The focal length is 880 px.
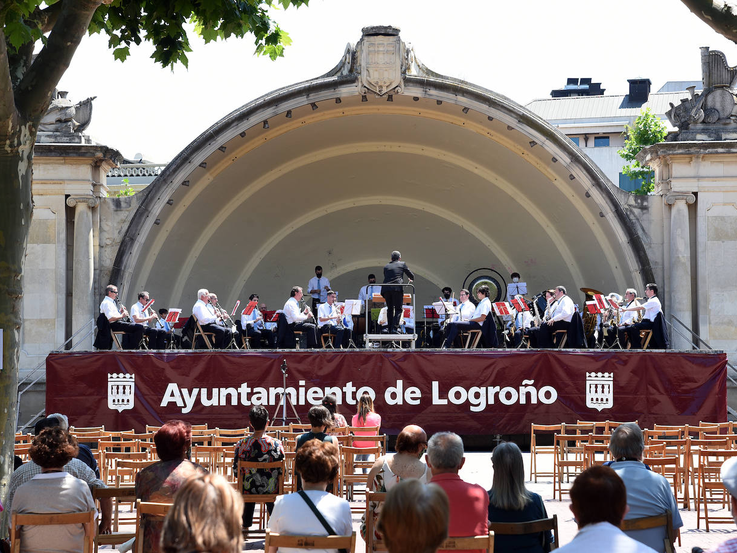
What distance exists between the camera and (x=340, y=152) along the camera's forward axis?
22888 mm

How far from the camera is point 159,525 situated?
16.4ft

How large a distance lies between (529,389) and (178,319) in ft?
31.1

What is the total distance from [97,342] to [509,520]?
12.3m

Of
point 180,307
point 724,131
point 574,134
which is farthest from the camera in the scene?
point 574,134

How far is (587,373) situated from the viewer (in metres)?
13.6

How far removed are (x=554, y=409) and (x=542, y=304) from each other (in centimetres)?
622

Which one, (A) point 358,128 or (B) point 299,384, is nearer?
(B) point 299,384

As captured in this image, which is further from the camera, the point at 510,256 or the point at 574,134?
the point at 574,134

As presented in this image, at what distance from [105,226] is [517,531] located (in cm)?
1497

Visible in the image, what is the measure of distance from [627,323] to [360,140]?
30.0 ft

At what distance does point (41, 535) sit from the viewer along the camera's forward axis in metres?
5.05

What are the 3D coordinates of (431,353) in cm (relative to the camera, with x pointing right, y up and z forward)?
(99, -120, 1369)

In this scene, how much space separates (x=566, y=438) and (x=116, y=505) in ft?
17.9

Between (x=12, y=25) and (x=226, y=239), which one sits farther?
(x=226, y=239)

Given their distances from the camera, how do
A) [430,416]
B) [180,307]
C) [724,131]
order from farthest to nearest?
[180,307]
[724,131]
[430,416]

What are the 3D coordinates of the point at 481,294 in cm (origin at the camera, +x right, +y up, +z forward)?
(212, -33, 1641)

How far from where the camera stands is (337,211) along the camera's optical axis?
25673 millimetres

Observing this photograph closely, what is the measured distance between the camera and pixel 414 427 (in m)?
6.12

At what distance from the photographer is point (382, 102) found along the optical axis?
1972 centimetres

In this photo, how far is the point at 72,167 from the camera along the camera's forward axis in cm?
1770

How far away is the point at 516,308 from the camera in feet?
56.5

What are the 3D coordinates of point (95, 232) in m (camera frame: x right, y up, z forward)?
(-5.59, 0.91, 18.04)
